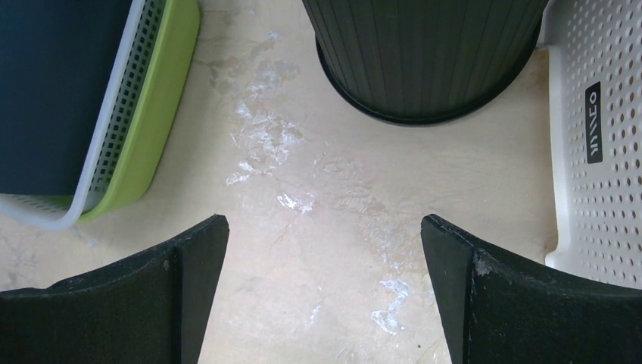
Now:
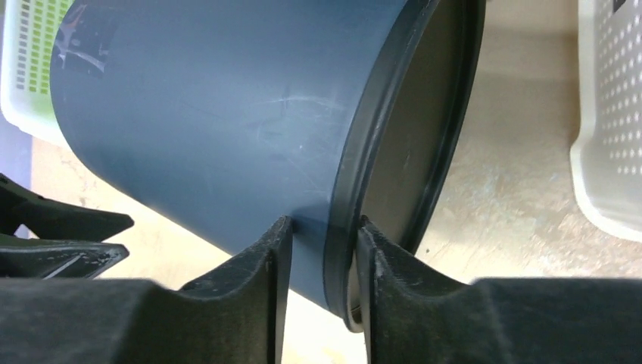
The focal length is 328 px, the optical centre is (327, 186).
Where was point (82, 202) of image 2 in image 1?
[13, 278]
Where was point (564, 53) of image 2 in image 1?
[535, 170]
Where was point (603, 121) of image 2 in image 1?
[579, 244]
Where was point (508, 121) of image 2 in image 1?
[491, 226]
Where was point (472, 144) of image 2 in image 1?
hidden
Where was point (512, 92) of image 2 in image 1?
[494, 200]
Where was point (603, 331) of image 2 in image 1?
on the gripper
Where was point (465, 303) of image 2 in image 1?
on the gripper
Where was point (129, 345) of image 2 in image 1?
on the gripper
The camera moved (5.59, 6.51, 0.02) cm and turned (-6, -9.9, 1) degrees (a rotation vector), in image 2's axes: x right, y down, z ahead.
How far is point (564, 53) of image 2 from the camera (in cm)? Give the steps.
Match in image 1: (535, 170)
Lens distortion: small
With the camera's turn undone = (535, 170) rotated by (6, 9.9, -1) degrees = (628, 126)
Disparity in y = 126 - 53 = 73 px
Pixels from centre = 126 - 186 = -60 px
Depth = (focal length * move down - pixels from centre * move ahead) / disparity = (328 * 6.51 - (-60) * 0.02) / 73 = (2135.28 - (-1.2)) / 73 = 2136.48 / 73 = 29.3 cm
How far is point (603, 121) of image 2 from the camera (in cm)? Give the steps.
Match in image 1: (579, 244)
Lens distortion: small
With the camera's turn undone = (579, 244) rotated by (6, 9.9, -1) degrees = (680, 210)
Disparity in y = 210 - 121 = 89 px
Pixels from centre = 210 - 186 = 24 px
Depth = (focal length * move down - pixels from centre * move ahead) / disparity = (328 * 6.51 - 24 * 0.02) / 89 = (2135.28 - 0.48) / 89 = 2134.8 / 89 = 24.0 cm
